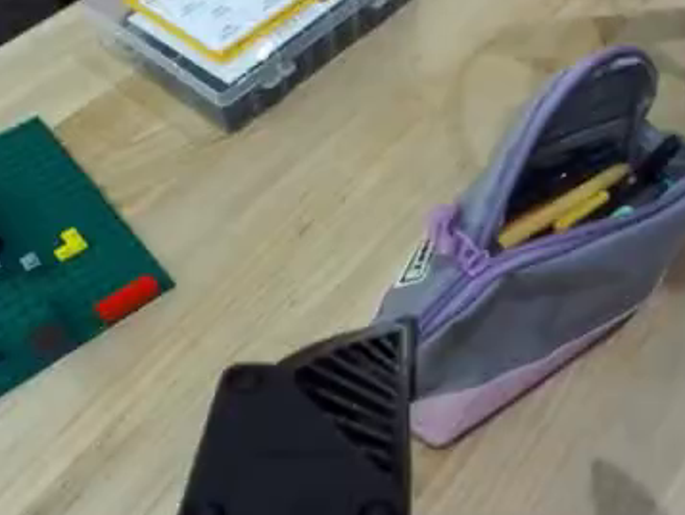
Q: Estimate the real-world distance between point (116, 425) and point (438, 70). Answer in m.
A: About 0.303 m, straight-line.
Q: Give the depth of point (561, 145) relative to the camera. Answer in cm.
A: It's about 37.2 cm away.
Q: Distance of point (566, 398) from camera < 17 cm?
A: no
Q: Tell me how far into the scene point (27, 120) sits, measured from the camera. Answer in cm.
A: Roughly 46.5 cm from the viewpoint.
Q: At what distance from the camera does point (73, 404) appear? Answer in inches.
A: Somewhere near 14.2 in.
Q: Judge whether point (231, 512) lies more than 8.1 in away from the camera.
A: no
